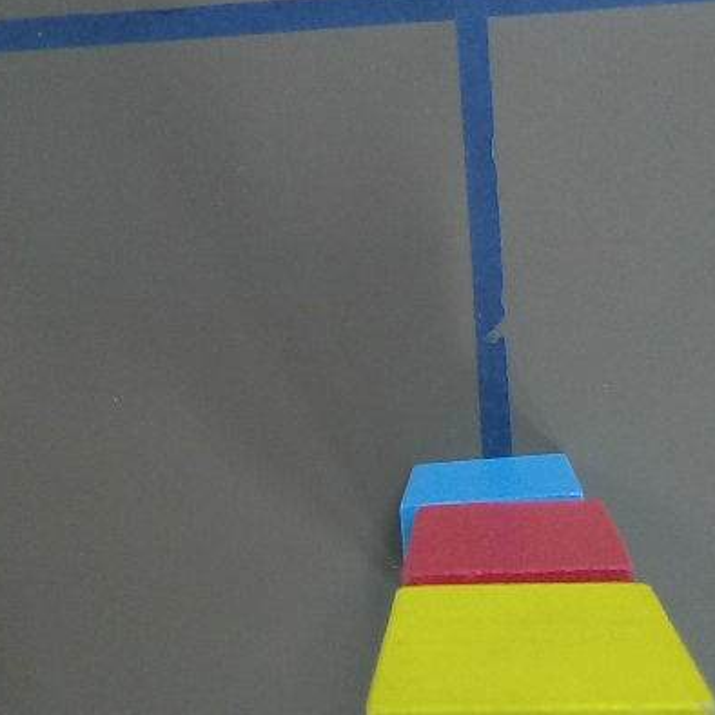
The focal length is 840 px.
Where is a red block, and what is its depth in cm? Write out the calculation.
Location: (494, 541)
Opposite edges: (410, 544), (620, 540)
Size in the image = √((620 - 410)² + (544 - 540)²) = 210 px
True size ≈ 4.9 cm
Distance = focal length × true size / size in the image = 840 × 4.9 / 210 = 19.6 cm
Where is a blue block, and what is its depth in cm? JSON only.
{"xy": [514, 478], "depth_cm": 24.8}
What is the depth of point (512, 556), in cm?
18.8
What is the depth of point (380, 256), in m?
0.271
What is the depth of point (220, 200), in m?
0.270
